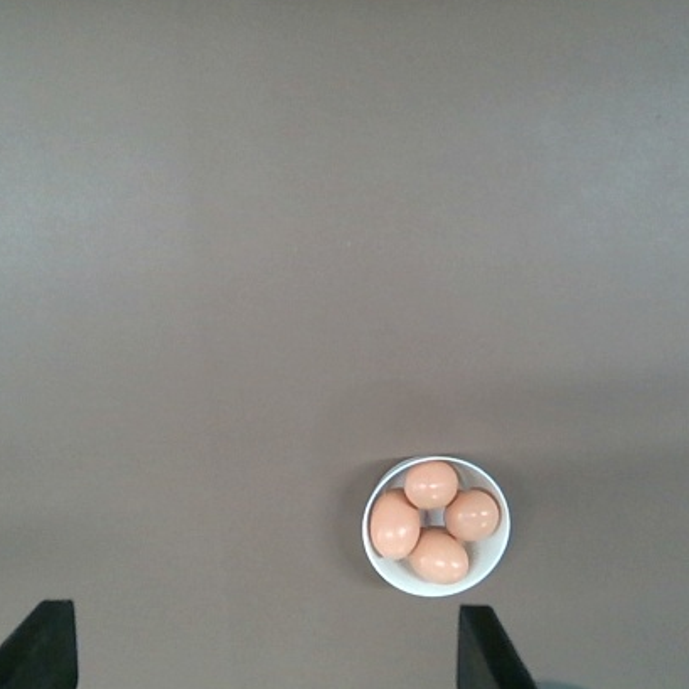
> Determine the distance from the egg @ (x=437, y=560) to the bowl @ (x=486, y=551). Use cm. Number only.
4.5
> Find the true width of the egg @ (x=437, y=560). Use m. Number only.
0.045
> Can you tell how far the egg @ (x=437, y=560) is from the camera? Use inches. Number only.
20.2
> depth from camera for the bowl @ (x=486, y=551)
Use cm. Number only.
52.8
